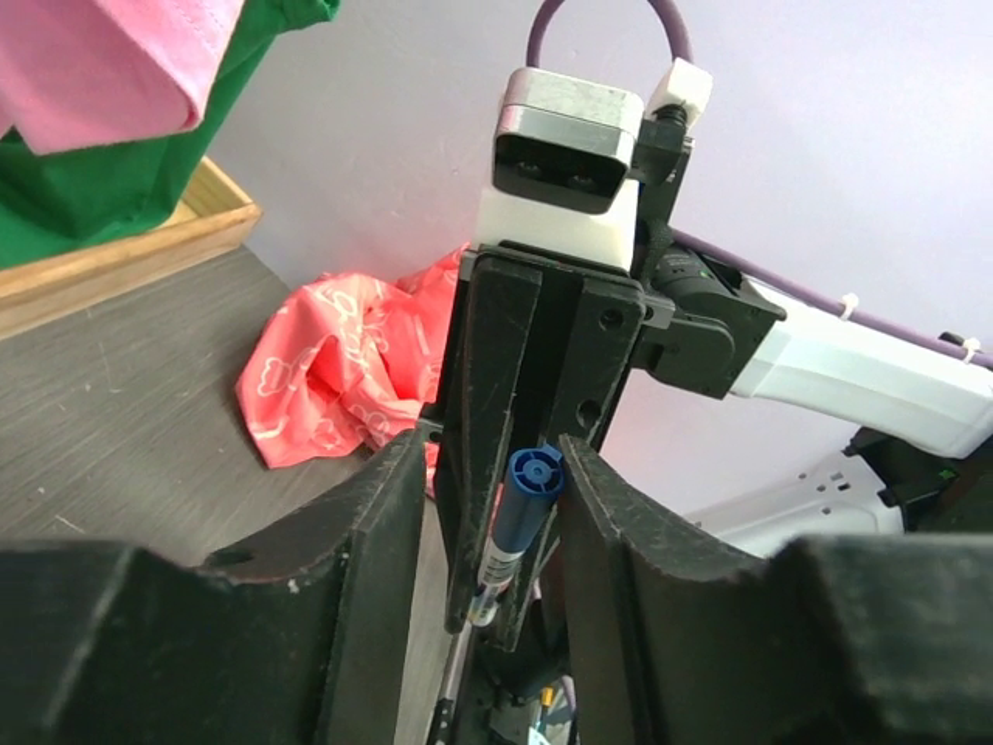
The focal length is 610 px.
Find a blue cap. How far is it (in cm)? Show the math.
Position in the image: (536, 474)
Endpoints: (503, 492), (551, 504)
Apparent size = √((551 − 503)² + (504 − 492)²) = 49 px
Real size ≈ 1.1 cm
Depth = focal length × real size ÷ apparent size = 610 × 1.1 ÷ 49 = 13.7 cm
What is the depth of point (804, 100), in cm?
57.9
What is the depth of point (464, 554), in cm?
19.7
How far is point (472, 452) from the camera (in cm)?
20.4
